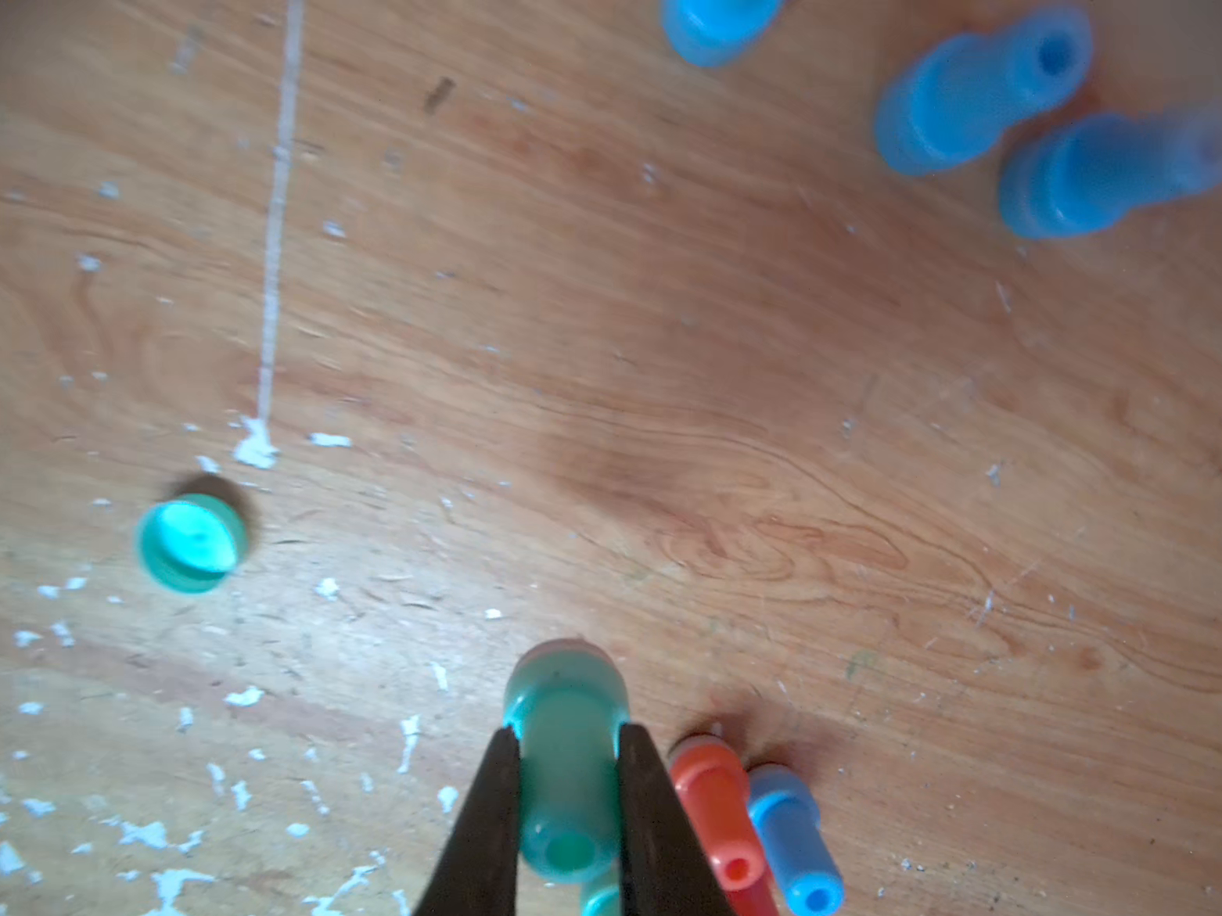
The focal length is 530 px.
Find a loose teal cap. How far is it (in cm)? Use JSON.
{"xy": [193, 544], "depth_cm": 14.9}
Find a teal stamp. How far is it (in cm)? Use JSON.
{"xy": [566, 692], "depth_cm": 9.6}
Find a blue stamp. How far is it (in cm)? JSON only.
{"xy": [788, 820], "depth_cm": 16.4}
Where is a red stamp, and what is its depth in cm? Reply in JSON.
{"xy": [720, 800], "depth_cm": 15.8}
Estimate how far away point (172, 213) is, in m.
0.135
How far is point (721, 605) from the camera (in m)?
0.168
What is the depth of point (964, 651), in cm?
17.9
